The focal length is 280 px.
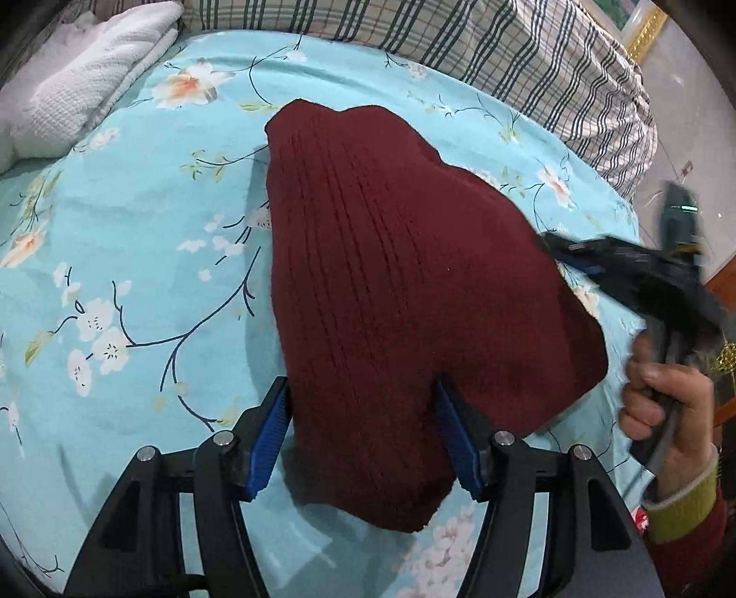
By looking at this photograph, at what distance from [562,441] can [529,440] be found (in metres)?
0.050

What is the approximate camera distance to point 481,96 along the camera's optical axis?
1.199ft

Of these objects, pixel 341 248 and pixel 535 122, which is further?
pixel 535 122

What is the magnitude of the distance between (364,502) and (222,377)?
88mm

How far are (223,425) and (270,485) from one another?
36 mm

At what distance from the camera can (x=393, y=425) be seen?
97 mm

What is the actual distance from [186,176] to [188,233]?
5.8cm

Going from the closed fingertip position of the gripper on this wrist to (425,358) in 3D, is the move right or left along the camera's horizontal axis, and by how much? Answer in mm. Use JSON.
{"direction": "right", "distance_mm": 25}

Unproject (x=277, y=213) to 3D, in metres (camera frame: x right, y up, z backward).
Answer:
(-0.042, 0.048, -0.133)

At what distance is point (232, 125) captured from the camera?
205 millimetres

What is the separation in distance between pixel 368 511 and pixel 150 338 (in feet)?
0.442

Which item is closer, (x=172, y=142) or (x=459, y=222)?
(x=459, y=222)

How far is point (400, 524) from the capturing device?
0.291ft

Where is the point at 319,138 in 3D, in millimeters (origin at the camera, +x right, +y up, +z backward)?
(-24, 96, -138)

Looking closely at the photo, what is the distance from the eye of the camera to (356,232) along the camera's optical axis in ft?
0.381

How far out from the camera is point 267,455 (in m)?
0.079

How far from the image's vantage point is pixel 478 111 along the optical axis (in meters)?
0.369

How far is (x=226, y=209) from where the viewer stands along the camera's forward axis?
168 millimetres

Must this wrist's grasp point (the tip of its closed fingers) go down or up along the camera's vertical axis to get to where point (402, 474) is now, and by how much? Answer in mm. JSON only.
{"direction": "down", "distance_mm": 25}

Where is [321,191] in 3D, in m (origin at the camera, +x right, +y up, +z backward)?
(-0.019, 0.056, -0.125)

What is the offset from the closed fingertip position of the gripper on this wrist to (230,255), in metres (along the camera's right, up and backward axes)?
(-0.079, 0.067, -0.026)

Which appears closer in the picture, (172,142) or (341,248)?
(341,248)

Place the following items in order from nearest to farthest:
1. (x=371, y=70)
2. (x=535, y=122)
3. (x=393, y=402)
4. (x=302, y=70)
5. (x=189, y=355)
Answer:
1. (x=393, y=402)
2. (x=189, y=355)
3. (x=302, y=70)
4. (x=371, y=70)
5. (x=535, y=122)

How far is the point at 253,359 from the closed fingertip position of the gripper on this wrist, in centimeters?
5.7

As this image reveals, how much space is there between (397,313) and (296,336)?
41 mm

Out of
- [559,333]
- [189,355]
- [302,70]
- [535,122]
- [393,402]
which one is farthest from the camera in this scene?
[535,122]

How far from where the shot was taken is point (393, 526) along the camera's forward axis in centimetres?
9.0
